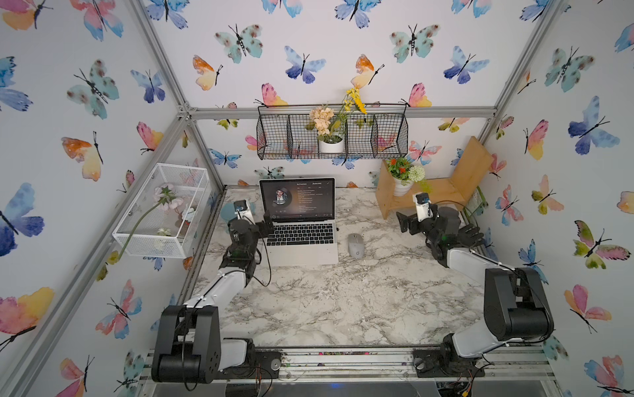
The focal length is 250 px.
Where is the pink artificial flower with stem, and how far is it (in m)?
(164, 196), 0.729 m
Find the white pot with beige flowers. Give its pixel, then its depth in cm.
(330, 136), 90.7 cm
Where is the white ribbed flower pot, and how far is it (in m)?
(400, 188), 1.050 m
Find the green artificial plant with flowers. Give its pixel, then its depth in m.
(400, 169), 0.974 m
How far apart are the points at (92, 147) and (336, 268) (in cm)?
80.4
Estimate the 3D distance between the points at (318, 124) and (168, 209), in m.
0.54
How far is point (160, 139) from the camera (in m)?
0.83
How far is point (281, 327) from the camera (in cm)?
82.7
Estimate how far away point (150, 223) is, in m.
0.73
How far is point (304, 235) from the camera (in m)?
1.05
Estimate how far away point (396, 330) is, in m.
0.82
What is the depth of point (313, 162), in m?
1.16
